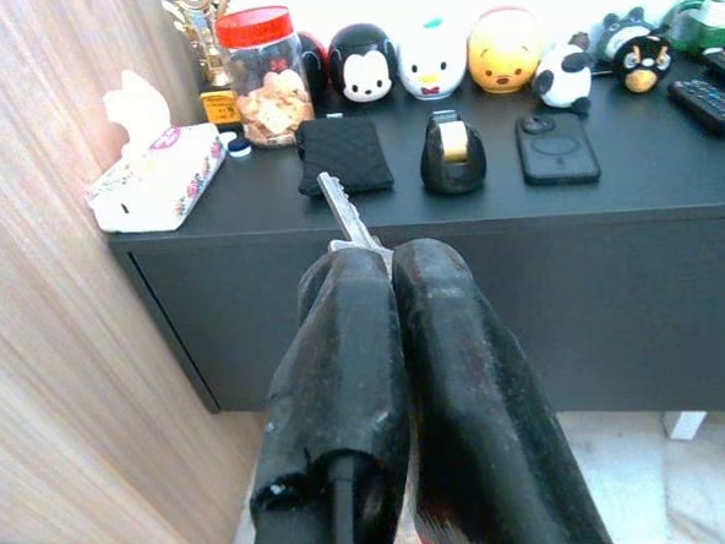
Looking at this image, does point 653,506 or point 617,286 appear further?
point 653,506

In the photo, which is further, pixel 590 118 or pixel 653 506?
pixel 653 506

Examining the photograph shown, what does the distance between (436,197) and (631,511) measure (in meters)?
0.655

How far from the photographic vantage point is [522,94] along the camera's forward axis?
707 millimetres

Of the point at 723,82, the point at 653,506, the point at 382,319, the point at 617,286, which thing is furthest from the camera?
the point at 653,506

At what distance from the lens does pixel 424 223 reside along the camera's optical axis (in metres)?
0.515

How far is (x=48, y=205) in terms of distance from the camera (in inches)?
19.79

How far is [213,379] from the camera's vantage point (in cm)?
72.8

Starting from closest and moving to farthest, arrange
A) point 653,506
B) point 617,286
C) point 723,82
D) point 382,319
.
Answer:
point 382,319, point 617,286, point 723,82, point 653,506

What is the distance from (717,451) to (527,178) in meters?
0.686

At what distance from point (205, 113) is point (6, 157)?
1.352 ft

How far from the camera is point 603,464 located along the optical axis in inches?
34.39

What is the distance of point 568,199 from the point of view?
508 mm

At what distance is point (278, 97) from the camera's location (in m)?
0.671

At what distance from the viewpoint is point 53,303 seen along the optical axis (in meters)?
0.503

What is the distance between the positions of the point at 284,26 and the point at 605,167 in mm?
422

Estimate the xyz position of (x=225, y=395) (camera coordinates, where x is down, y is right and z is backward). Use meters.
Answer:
(0.186, -0.207, -0.751)

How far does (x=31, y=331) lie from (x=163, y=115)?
0.287m

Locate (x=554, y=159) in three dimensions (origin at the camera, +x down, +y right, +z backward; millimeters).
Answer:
(-125, 213, -548)

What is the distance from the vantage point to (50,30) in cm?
51.6

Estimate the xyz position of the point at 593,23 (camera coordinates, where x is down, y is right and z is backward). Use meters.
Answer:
(-0.379, 0.353, -0.751)

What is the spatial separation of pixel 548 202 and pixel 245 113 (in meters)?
0.421
